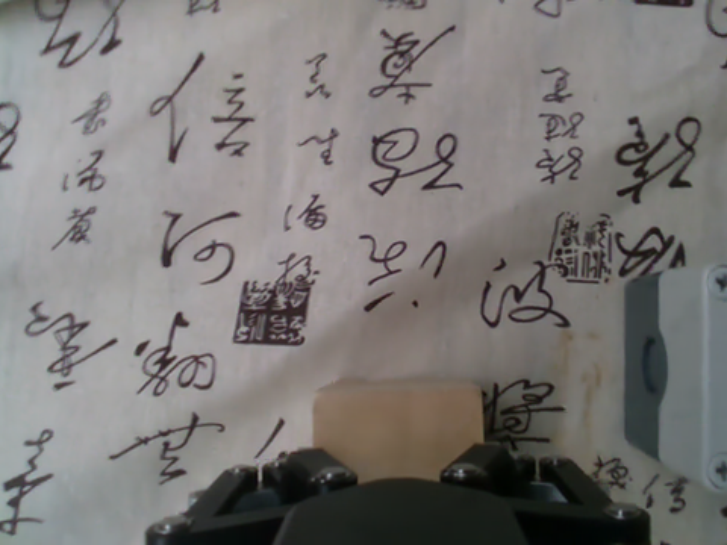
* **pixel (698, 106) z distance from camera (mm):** 298
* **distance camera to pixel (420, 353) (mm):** 297
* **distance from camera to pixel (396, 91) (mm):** 308
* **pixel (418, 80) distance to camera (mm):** 308
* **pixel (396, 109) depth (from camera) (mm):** 307
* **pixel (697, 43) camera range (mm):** 300
